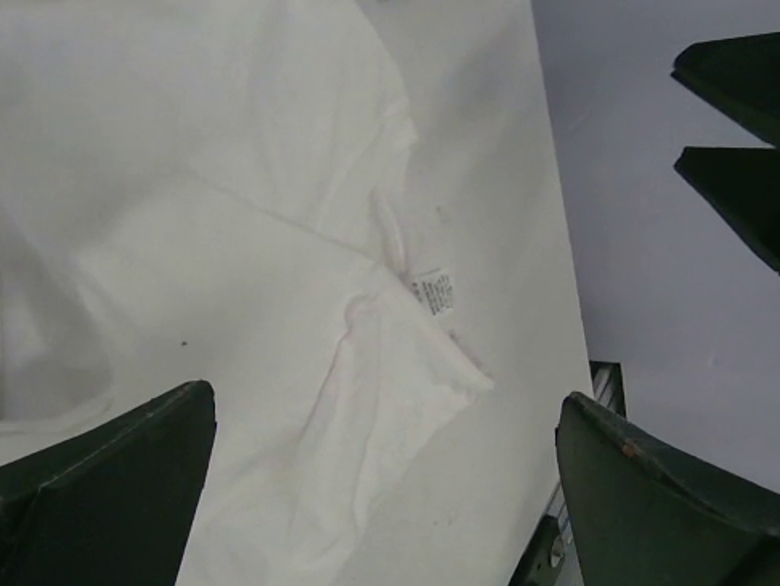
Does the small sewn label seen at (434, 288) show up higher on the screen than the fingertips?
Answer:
Yes.
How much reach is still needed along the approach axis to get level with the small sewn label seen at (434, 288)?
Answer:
5.7 inches.
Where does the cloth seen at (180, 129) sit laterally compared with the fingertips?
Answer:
Best guess: 3.1 inches left.
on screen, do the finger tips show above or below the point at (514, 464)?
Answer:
The finger tips appear above the point at (514, 464) in the image.
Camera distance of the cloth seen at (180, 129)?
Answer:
About 9.0 inches from the camera.
